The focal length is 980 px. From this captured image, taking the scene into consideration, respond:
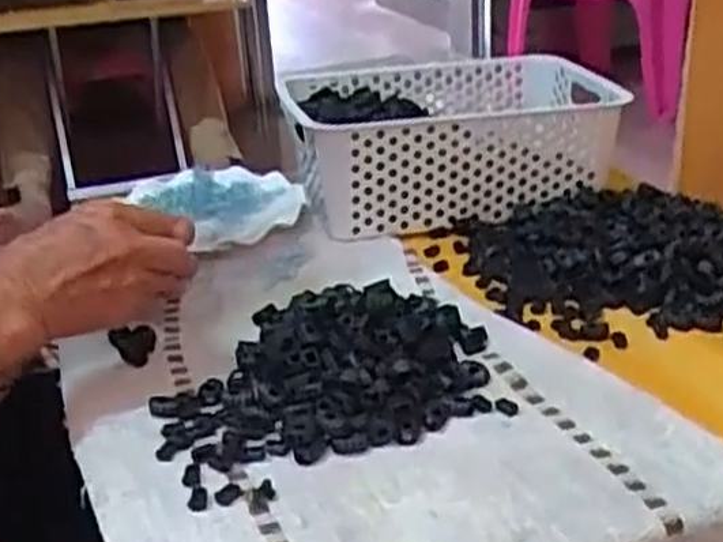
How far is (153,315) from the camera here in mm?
695

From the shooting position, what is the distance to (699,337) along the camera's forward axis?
0.705 meters

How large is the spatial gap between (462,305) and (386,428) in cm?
15.4

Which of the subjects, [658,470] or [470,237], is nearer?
[658,470]

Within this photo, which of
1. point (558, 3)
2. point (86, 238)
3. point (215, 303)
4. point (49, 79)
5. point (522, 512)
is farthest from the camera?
point (558, 3)

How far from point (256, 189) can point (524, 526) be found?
0.476m

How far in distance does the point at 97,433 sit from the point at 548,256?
38.5 cm

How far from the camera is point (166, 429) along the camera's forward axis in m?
0.617

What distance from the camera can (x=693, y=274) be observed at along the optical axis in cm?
75.0

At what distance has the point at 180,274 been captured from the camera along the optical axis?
694 mm

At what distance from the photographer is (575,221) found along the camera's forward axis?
0.833 meters

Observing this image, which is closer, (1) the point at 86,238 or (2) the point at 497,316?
(1) the point at 86,238

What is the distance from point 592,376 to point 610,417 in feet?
0.160

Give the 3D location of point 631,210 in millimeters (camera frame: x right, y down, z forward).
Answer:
(225, -51, 815)

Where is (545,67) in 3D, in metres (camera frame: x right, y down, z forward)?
(0.181, -0.201, 0.965)

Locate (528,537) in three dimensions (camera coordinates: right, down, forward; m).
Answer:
(0.089, 0.142, 0.522)

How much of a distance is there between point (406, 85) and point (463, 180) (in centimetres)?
16.6

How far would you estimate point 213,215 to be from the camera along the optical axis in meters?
0.918

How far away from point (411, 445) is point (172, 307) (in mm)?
220

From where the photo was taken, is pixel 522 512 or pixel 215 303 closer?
pixel 522 512

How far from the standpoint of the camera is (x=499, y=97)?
108.4cm

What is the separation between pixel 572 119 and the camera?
2.859 ft

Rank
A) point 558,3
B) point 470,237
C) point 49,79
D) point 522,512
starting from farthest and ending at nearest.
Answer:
point 558,3 → point 49,79 → point 470,237 → point 522,512
